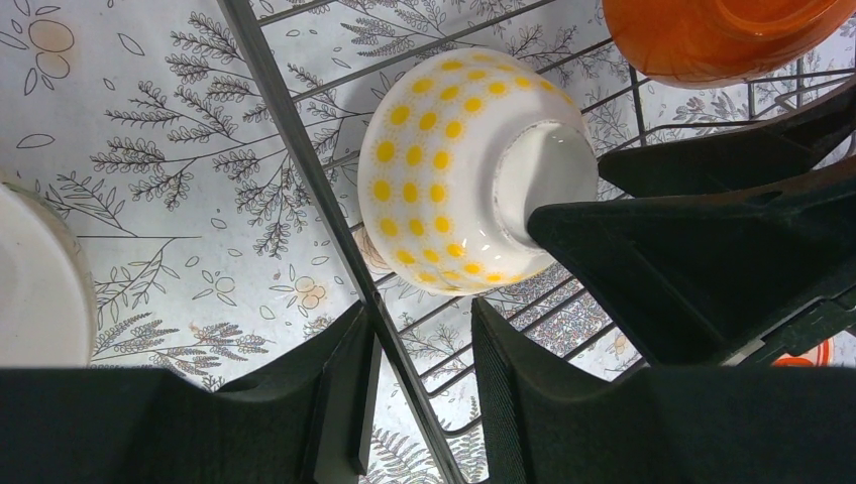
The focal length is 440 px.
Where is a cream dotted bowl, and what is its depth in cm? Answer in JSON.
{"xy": [476, 153], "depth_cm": 16.1}
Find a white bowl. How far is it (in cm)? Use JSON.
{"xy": [58, 345], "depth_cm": 12.7}
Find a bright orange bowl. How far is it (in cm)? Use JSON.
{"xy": [703, 44], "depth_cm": 19.1}
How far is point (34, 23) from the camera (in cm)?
15.6
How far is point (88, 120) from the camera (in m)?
0.17
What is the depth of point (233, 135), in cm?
19.1
